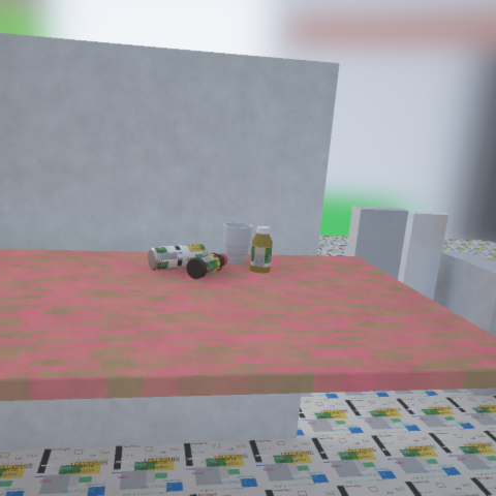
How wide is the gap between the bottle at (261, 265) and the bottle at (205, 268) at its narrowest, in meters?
Roughly 0.055 m.

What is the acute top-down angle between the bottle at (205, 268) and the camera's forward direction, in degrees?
Roughly 28°.

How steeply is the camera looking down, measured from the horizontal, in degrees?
Roughly 13°.

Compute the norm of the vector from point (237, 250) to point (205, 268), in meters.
Roughly 0.156 m.

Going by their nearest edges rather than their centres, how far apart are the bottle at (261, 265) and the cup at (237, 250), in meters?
Roughly 0.025 m.

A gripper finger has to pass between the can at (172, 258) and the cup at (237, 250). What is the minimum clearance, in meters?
Roughly 0.062 m.

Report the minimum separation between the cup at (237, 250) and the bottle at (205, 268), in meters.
Roughly 0.044 m.

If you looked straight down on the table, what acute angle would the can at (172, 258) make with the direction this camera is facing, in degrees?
Roughly 56°.

